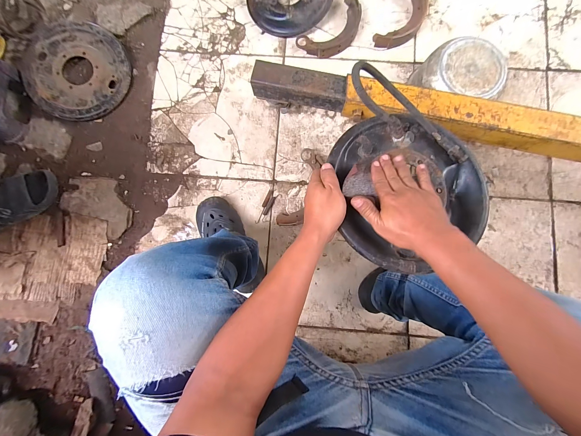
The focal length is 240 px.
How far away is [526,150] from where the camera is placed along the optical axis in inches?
23.78

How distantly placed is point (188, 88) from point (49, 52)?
0.402 meters

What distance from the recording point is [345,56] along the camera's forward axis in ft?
2.492

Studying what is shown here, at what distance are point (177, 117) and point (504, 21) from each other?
1049mm

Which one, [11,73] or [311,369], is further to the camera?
[11,73]

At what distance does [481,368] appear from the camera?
300mm

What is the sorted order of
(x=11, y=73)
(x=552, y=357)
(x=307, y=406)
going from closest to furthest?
(x=552, y=357)
(x=307, y=406)
(x=11, y=73)

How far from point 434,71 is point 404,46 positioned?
0.199 meters

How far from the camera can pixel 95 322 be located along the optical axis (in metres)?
0.241

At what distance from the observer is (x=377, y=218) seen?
1.157 ft

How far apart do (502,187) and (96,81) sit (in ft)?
4.079

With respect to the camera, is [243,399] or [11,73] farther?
[11,73]

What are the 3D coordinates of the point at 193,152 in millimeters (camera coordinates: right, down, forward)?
(-296, -200, 751)

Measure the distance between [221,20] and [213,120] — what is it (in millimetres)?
332

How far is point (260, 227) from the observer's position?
716mm

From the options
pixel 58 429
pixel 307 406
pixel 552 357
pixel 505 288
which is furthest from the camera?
pixel 58 429

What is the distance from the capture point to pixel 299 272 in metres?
0.308

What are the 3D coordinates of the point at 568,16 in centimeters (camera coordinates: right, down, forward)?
(84.6, -61.1, 74.5)

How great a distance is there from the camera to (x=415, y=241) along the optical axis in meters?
0.317

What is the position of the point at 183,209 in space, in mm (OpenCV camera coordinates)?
(-319, -27, 730)

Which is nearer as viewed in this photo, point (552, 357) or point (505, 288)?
point (552, 357)

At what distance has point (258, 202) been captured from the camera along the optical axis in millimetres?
726

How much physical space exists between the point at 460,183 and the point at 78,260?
95.2 cm
